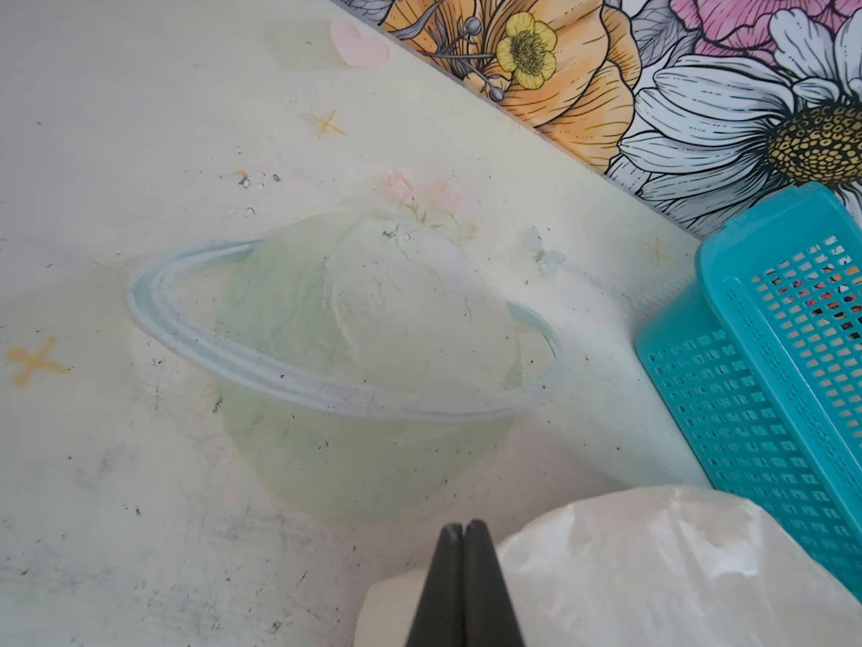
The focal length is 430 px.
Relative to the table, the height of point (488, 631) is 0.191 m.
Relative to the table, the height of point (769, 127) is 0.109 m.
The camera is 0.259 m above the table.
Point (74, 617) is 0.000 m above the table.
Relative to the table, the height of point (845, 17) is 0.191 m.
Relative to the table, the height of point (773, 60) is 0.147 m.
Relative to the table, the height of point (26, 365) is 0.000 m.
